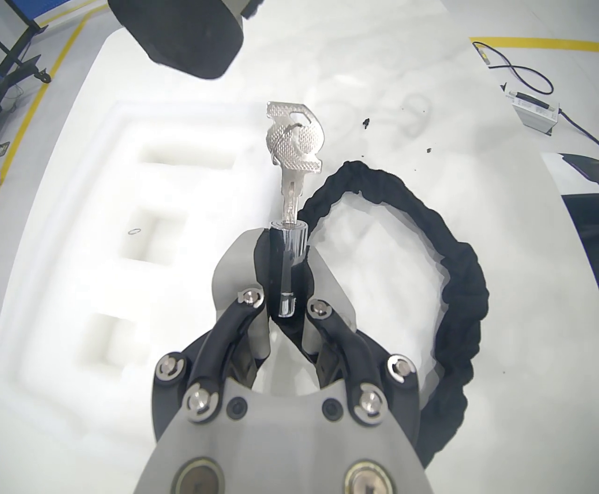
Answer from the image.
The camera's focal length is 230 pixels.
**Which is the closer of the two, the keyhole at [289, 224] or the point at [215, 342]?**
point at [215, 342]

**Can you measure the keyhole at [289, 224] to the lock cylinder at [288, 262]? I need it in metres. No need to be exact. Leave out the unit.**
0.02

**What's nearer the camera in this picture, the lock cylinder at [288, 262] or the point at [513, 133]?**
lock cylinder at [288, 262]

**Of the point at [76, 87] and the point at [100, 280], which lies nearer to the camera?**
point at [100, 280]

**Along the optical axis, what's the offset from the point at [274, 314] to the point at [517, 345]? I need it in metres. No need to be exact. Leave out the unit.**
0.04

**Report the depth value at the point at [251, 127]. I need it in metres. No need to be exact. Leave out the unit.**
0.22

